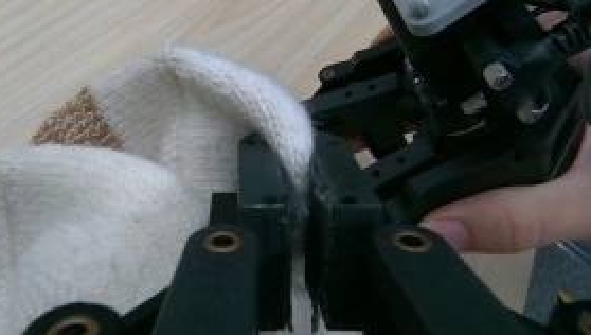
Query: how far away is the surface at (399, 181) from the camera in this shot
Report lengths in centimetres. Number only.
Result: 16.9
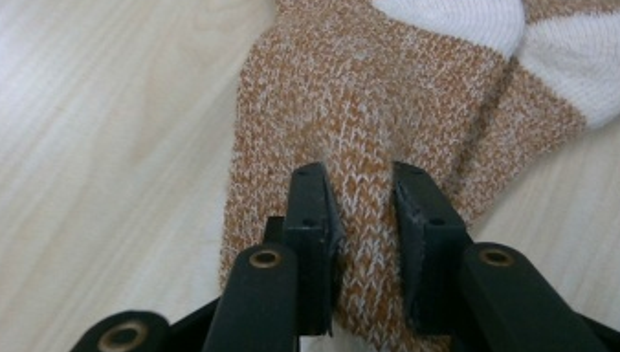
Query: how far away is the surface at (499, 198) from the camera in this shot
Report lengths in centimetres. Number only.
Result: 16.3
